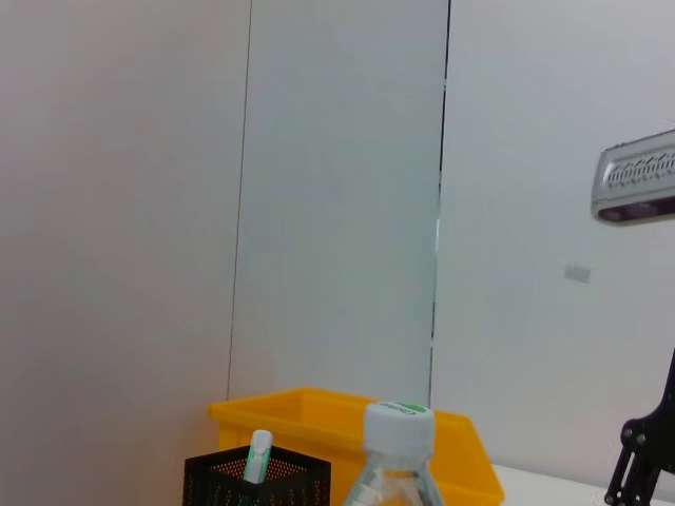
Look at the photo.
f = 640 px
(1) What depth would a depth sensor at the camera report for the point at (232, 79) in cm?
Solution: 60.9
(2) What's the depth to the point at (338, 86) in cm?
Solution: 74.9
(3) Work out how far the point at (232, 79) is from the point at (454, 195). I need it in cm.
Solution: 44.3
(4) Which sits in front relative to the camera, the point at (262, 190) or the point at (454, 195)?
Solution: point at (262, 190)
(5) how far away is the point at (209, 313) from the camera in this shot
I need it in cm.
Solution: 59.1
